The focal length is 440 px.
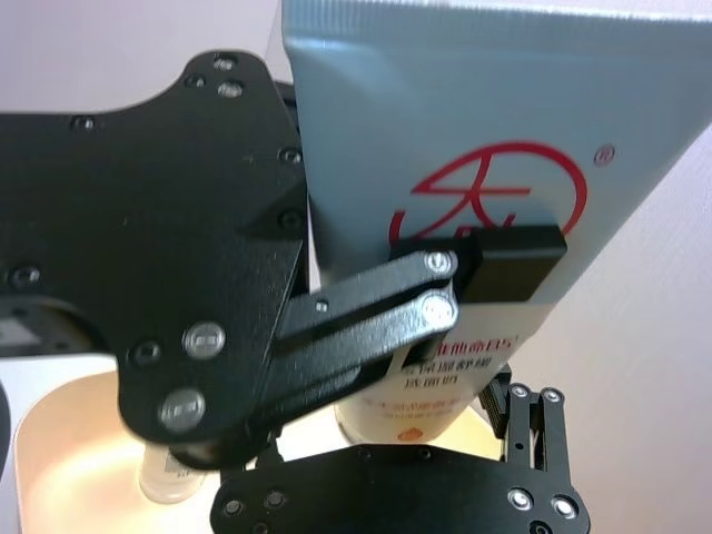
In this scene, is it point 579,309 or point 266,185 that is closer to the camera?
point 266,185

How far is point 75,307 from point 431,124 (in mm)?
63

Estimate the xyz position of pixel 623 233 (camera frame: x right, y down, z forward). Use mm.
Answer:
(199, -25, 325)

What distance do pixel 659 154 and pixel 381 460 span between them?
0.317 feet

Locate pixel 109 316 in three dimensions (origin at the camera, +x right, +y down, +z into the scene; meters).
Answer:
(-0.038, 0.008, 0.066)

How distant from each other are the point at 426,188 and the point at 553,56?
1.12 inches

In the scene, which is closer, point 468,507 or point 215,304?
point 215,304

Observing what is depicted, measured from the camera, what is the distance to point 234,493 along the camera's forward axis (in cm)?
10.9

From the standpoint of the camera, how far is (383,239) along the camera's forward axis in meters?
0.090

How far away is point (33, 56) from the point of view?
0.572m

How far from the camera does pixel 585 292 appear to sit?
34.7 cm

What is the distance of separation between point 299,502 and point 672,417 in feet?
1.040

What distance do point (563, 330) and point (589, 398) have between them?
57mm

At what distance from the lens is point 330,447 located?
0.427 metres

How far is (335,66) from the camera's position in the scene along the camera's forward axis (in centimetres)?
6.3

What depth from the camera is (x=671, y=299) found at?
30.5 centimetres

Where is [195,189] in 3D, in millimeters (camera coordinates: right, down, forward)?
(-30, -14, 81)

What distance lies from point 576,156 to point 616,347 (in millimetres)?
312

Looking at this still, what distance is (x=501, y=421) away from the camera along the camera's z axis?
14.4 centimetres

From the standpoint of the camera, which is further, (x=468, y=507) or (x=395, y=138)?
(x=468, y=507)

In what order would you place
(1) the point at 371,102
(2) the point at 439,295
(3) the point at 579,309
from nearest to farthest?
(1) the point at 371,102 → (2) the point at 439,295 → (3) the point at 579,309

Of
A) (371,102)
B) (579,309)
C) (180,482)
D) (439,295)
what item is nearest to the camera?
(371,102)

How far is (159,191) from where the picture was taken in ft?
0.261
